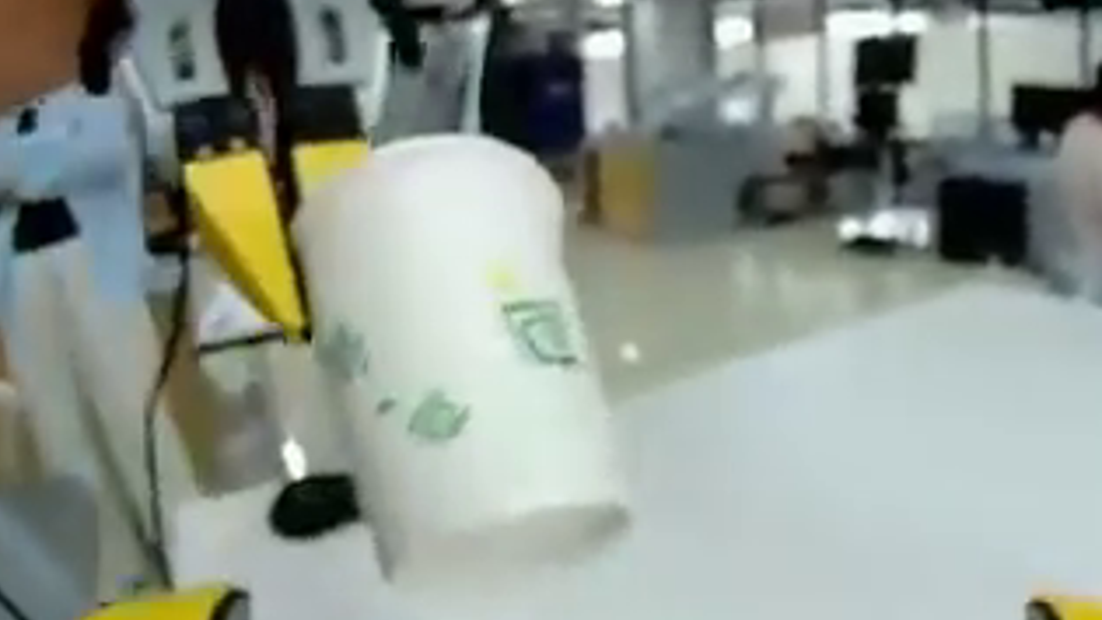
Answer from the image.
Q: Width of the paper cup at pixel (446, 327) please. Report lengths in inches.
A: Somewhere near 2.1 in.
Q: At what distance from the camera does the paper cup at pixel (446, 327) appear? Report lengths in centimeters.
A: Approximately 13.9 cm.
